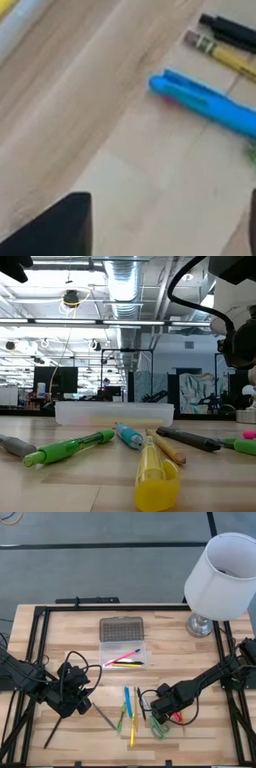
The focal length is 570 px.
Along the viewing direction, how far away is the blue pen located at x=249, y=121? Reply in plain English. Close to 329 millimeters.
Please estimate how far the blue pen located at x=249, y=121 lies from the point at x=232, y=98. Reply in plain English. Around 23 millimeters, point to point.
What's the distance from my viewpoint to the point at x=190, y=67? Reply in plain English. I'd say 350 millimeters.
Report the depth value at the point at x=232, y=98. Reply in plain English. Roughly 346 millimeters from the viewpoint.
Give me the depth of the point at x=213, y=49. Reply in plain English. Roughly 352 millimeters.
